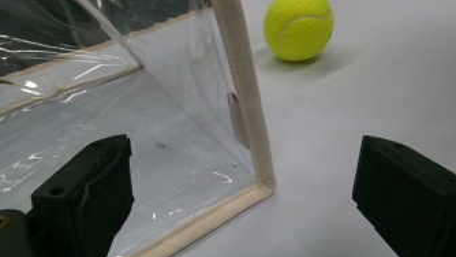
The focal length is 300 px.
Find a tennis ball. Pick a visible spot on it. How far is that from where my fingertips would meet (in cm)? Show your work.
Where the fingertips would meet: at (249, 157), depth ≈ 11.2 cm
Tennis ball: at (299, 14), depth ≈ 26.1 cm
Ahead = object depth - fingertip depth = 26.1 - 11.2 = 14.9 cm
Right of the fingertips ≈ 5.8 cm
Down from the fingertips ≈ -12.3 cm
Distance = √(ahead² + right² + down²) = √(14.9² + 5.8² + (-12.3)²) = 20.2 cm
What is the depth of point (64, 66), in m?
0.380
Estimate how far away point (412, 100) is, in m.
0.231
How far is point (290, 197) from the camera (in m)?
0.175
